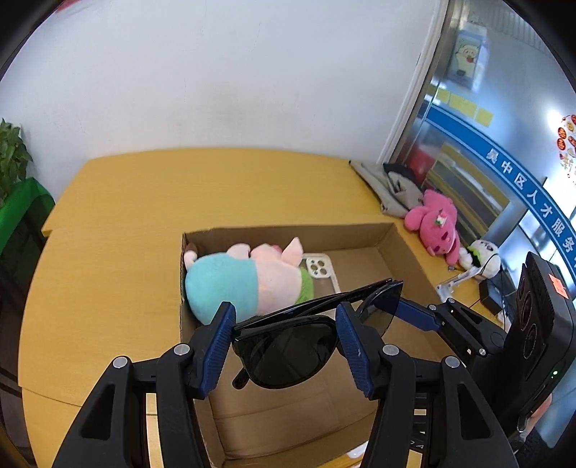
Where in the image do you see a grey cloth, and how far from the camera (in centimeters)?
[389,187], 73.7 centimeters

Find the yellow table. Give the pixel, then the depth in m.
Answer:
(126,223), 0.403 m

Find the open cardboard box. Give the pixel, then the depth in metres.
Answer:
(403, 248), 0.452 metres

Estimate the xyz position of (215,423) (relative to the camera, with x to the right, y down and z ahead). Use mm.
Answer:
(-91, 230, 213)

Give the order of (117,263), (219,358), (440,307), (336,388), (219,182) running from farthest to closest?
1. (219,182)
2. (117,263)
3. (336,388)
4. (440,307)
5. (219,358)

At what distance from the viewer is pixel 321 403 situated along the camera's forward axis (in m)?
0.263

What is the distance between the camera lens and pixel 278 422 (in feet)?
0.766

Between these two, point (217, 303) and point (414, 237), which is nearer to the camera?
point (217, 303)

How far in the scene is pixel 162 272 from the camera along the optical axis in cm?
35.4

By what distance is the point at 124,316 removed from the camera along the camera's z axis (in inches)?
10.92

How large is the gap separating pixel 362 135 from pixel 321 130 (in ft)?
0.707

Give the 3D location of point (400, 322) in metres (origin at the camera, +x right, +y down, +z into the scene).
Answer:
(0.238, 0.153, 0.392)

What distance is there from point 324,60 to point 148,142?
27.64 inches

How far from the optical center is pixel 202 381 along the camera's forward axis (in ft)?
0.205

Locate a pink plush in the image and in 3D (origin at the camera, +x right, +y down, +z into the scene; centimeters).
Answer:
(437,223), at (45.0, -7.2, 53.4)

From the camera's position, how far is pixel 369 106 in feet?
2.466

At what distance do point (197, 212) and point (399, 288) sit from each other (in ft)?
1.480

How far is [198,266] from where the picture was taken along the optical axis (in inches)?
10.41

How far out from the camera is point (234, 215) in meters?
0.501

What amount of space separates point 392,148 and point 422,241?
60.9 cm

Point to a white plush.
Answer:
(484, 254)

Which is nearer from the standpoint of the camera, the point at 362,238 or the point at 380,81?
the point at 362,238
